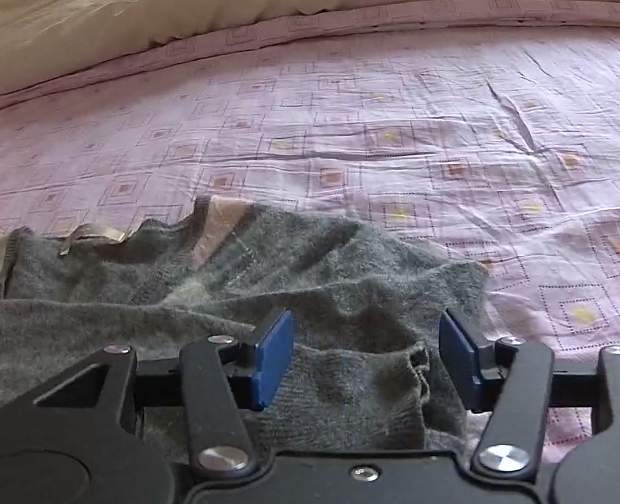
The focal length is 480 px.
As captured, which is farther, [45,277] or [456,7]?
[456,7]

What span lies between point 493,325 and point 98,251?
22.6 centimetres

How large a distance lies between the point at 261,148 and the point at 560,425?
0.270m

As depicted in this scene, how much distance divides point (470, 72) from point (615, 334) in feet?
1.006

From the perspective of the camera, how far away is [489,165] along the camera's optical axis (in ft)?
0.935

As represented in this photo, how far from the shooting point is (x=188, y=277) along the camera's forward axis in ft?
0.807

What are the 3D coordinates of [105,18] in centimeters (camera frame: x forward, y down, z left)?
(52.5, -29.1, 27.5)

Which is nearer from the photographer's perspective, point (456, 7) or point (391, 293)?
point (391, 293)

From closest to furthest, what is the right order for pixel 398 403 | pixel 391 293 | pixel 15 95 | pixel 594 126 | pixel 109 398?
1. pixel 109 398
2. pixel 398 403
3. pixel 391 293
4. pixel 594 126
5. pixel 15 95

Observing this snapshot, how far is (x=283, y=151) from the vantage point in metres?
0.336

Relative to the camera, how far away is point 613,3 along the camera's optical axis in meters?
0.465

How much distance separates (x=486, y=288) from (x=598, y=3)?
50.5cm

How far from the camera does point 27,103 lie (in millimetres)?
570

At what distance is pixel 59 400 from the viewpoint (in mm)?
79

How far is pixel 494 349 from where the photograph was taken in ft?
0.327

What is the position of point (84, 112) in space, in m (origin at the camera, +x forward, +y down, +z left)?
(0.495, -0.154, 0.267)

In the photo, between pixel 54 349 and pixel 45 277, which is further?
pixel 45 277

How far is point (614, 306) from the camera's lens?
7.46 inches

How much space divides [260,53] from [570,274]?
439 millimetres

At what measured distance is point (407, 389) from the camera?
0.168 meters

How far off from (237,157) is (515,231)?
0.201 metres

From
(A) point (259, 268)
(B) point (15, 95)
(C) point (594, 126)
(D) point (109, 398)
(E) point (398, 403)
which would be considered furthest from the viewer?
(B) point (15, 95)

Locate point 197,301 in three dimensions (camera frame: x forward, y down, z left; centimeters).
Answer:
(23.1, 2.5, 5.6)
